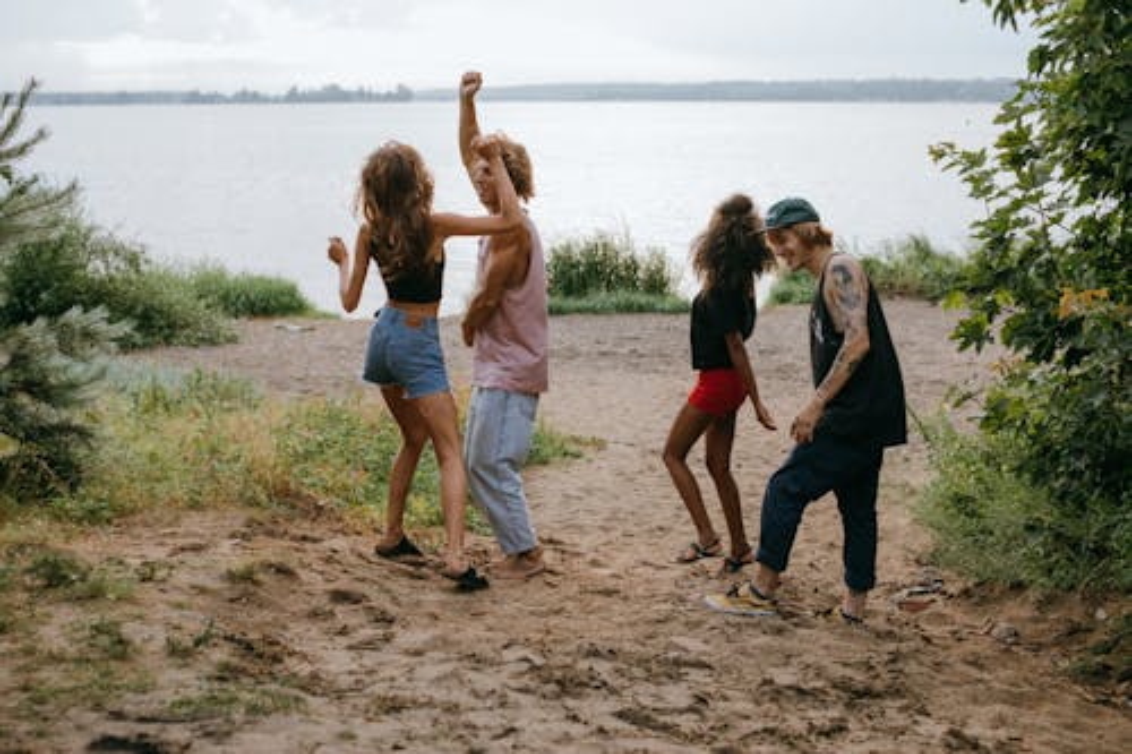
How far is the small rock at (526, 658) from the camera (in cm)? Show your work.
Endpoints: (501, 653), (545, 660)
Physical size ≈ 16.8 cm
Size in pixels = √((545 - 501)² + (660 - 653)²) = 45 px
Focal length ≈ 1300 px
Depth = focal length · physical size / size in pixels = 1300 · 16.8 / 45 = 485.3 cm
